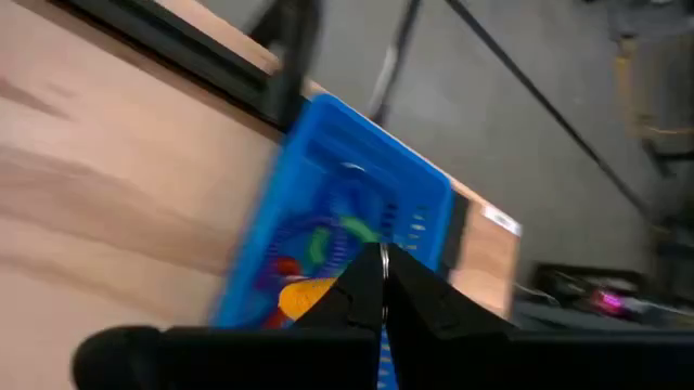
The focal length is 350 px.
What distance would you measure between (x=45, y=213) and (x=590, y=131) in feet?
10.208

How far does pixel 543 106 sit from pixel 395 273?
249.5 cm

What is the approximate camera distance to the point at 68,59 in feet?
0.546

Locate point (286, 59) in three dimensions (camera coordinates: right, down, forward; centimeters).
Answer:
(-3.4, -7.8, 19.8)

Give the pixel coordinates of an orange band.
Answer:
(307, 293)

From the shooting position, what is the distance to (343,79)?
1316mm

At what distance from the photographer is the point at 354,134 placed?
201 mm

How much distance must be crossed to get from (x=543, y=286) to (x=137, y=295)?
211.0cm

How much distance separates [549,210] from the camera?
6.993 ft

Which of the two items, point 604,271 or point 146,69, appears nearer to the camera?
point 146,69

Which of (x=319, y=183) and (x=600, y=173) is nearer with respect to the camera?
(x=319, y=183)

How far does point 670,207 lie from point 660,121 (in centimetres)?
86.3

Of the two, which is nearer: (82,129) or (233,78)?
(82,129)

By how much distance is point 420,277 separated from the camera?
7.9cm

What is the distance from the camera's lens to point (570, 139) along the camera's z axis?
2.374 m

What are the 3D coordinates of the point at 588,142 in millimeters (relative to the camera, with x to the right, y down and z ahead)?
(1734, -403, 2529)

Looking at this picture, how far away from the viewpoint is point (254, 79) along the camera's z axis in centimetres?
20.1

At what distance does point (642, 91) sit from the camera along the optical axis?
326.8 cm
